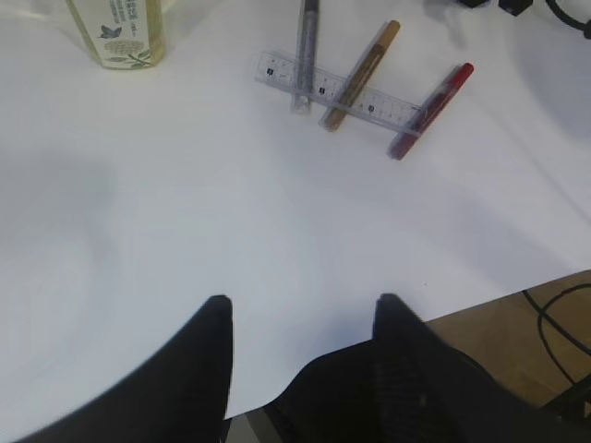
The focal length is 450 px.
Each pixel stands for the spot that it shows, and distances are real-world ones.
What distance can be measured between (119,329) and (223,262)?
0.322 feet

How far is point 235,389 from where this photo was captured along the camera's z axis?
38.8cm

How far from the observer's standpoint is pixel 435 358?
86mm

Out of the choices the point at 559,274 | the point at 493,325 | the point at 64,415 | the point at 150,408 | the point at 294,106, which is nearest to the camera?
the point at 150,408

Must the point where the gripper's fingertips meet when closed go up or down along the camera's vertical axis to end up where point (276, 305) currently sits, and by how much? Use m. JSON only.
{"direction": "down", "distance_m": 0.056}

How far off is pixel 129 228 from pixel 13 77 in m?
0.15

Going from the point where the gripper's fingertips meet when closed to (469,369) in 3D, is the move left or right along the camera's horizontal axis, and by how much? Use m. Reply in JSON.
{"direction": "right", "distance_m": 0.029}

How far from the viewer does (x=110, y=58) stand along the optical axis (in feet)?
1.19

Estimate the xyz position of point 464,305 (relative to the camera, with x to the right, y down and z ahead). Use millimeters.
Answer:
(165, 97, 447)

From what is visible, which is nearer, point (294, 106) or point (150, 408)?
point (150, 408)

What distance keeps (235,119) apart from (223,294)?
0.16 meters

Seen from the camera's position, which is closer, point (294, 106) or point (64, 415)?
point (64, 415)

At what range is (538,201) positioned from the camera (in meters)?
0.48

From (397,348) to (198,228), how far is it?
31.5cm

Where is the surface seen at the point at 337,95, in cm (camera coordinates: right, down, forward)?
(3.9, -10.4, 42.5)

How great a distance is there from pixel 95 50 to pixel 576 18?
0.50 m

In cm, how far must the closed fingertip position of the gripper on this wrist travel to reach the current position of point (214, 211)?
28.7

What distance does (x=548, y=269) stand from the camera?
47.4 cm

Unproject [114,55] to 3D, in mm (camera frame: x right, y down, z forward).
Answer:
(-141, -118, 358)

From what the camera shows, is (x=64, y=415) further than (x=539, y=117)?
No

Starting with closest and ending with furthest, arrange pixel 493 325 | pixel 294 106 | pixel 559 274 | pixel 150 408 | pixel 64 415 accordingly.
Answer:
pixel 150 408, pixel 64 415, pixel 294 106, pixel 559 274, pixel 493 325

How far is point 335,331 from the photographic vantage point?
0.41 metres

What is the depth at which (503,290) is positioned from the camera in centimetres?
46.0

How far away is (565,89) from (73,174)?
501 millimetres

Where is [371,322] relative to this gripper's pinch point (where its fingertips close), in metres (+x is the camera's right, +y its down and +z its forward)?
(0.068, 0.076, 0.303)

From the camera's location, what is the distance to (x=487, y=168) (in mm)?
467

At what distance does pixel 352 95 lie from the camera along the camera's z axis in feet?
1.41
